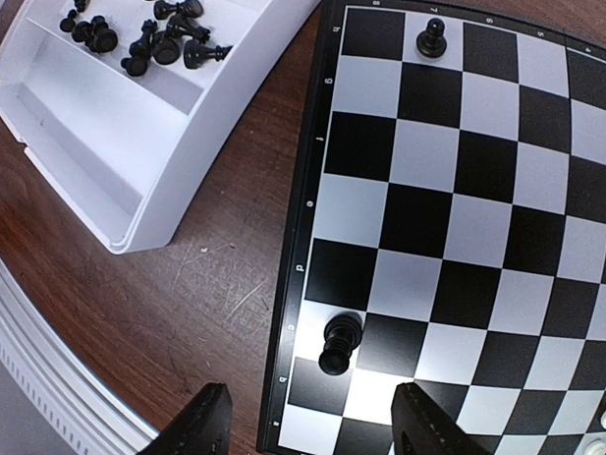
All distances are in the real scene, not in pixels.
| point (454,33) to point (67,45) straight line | 311 mm. |
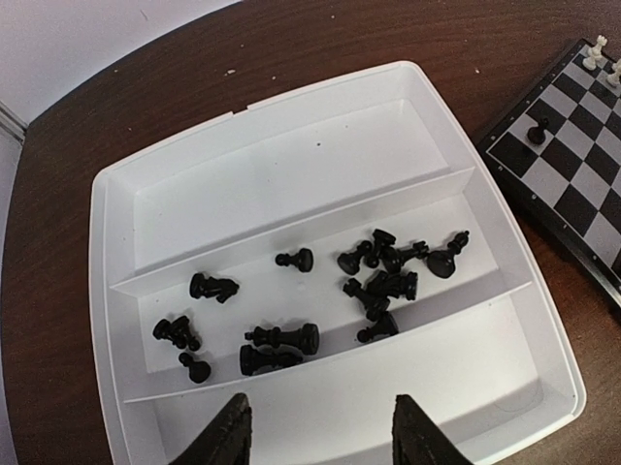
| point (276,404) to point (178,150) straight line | 203 mm. |
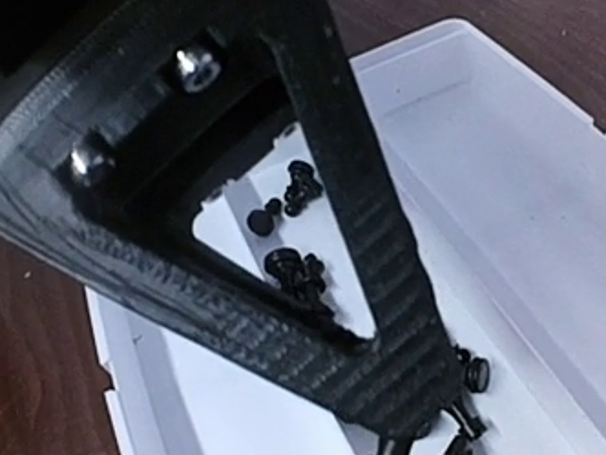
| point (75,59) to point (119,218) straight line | 25 mm. |
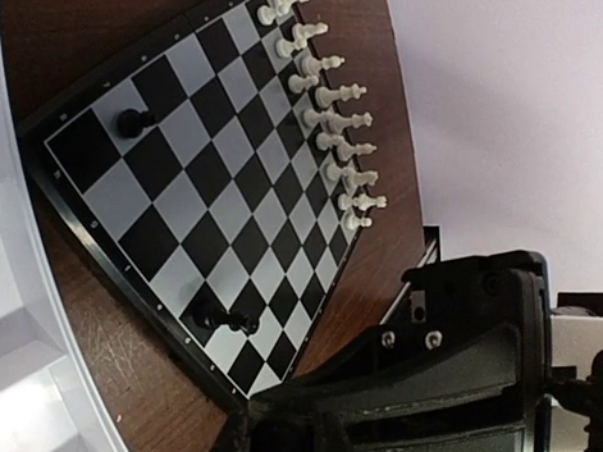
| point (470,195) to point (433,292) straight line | 600 mm. |
